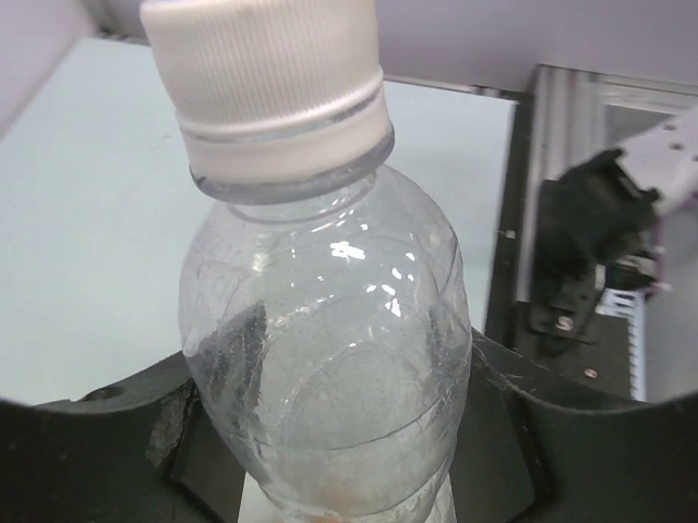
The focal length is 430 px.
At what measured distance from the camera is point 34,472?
4.6cm

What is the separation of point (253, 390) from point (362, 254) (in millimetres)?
32

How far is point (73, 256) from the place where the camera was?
1.698 feet

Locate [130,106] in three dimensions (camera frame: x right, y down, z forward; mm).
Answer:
(-330, -235, 626)

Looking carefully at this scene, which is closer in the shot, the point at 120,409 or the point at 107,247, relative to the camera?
the point at 120,409

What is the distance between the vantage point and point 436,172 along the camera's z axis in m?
0.55

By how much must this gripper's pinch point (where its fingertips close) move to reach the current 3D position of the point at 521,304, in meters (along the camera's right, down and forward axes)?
(0.186, 0.026, 0.314)

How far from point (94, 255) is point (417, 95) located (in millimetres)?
480

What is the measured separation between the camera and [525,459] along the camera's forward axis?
71 millimetres

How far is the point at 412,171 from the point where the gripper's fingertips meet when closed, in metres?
0.43

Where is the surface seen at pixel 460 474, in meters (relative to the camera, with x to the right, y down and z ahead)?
(0.028, 0.055, 0.112)

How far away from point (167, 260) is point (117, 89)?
12.78 inches

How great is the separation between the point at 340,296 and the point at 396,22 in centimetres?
65.0

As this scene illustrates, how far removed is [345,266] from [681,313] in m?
0.52

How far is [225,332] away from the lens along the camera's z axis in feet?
0.26

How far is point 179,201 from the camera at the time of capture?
21.54 inches

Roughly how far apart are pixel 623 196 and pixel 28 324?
24.43 inches

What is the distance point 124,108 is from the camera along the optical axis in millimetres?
625

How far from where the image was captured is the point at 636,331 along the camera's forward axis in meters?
0.45

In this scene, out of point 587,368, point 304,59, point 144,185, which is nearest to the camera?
point 304,59

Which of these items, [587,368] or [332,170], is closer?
[332,170]

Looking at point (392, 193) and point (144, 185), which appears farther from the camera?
point (144, 185)

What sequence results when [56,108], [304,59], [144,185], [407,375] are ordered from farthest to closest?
[56,108], [144,185], [407,375], [304,59]

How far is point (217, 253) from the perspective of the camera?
0.268 ft

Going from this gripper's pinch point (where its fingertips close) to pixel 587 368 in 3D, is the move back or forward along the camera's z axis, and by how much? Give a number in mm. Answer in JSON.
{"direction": "forward", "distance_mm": 278}

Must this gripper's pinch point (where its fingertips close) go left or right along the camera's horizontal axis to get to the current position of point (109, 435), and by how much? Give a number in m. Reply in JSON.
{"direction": "left", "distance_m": 0.029}

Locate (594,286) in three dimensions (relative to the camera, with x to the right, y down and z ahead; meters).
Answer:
(0.259, 0.023, 0.453)
